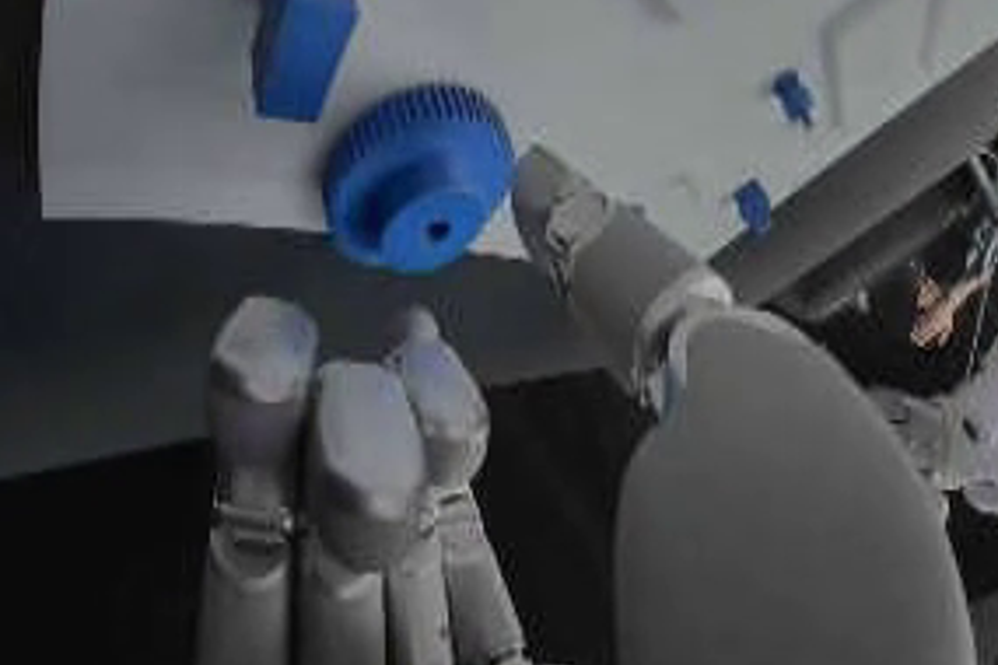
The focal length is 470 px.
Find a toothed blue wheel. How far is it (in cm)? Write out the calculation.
Pixel: (407, 190)
Opposite edges: (344, 252), (490, 106)
Size in the image = √((490 - 344)² + (252 - 106)²) = 206 px
Physical size ≈ 5.6 cm
Distance = focal length · physical size / size in the image = 470 · 5.6 / 206 = 12.8 cm
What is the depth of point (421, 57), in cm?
10.7
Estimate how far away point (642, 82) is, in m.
0.15
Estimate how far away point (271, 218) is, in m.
0.13
